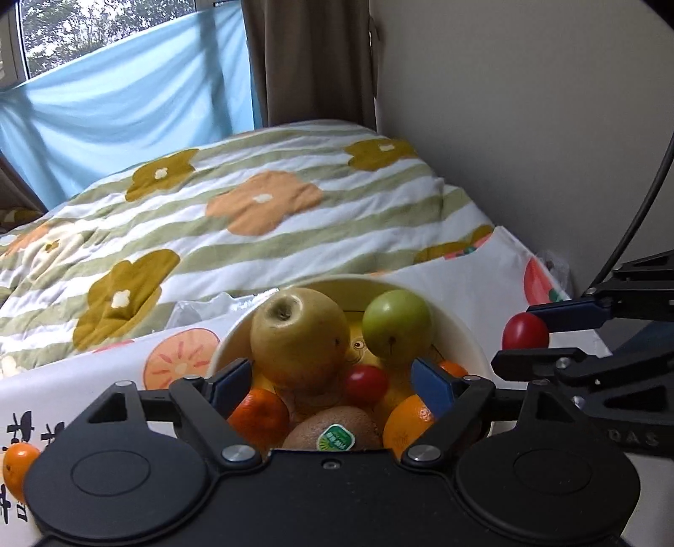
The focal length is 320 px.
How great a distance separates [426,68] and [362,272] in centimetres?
81.4

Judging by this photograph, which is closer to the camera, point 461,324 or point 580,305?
point 580,305

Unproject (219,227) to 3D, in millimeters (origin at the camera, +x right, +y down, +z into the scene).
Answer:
(-257, -149, 678)

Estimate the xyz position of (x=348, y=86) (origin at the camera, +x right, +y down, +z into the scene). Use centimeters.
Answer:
(7.3, -90.2, 116.1)

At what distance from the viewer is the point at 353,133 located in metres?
1.039

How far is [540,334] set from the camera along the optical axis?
0.479ft

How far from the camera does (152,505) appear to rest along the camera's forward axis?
40 millimetres

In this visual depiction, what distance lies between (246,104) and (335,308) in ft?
4.575

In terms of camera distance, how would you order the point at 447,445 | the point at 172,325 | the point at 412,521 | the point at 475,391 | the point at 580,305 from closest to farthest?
the point at 412,521
the point at 447,445
the point at 475,391
the point at 580,305
the point at 172,325

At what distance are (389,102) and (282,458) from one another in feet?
4.424

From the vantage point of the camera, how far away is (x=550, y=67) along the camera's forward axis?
17.34 inches

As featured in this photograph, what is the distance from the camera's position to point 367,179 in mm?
787

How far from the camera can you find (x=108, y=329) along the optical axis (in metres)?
0.509

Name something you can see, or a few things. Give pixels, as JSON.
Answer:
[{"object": "stray orange", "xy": [19, 467]}]

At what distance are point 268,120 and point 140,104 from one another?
1.989 ft

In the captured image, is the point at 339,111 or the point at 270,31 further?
the point at 339,111

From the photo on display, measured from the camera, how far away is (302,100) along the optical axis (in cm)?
115.9

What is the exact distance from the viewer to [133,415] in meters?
0.071
